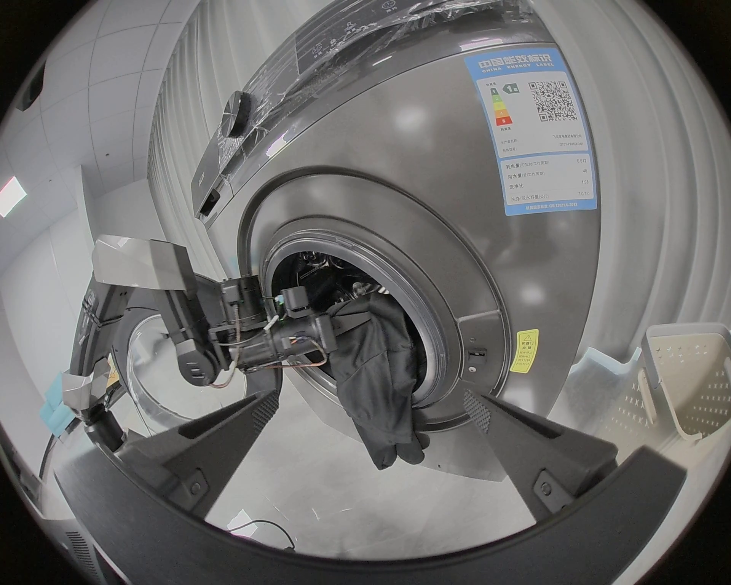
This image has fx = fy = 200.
From where the camera sits, does the spot at (314, 430) lie nearer than the spot at (262, 336)?
no

The spot at (280, 147) and the spot at (324, 459): which of them is farther from the lens?
spot at (324, 459)

Determine whether the spot at (318, 322) is located at a distance greater than 600 millimeters from the camera.
no

Depth-wise, which is further back, the spot at (463, 281) or the spot at (509, 272)?
spot at (463, 281)

The spot at (280, 147) to the spot at (314, 430), how far? (in millimeters)
812

Determine the distance from the spot at (463, 281) to the spot at (262, 336). (in millimeters)
244

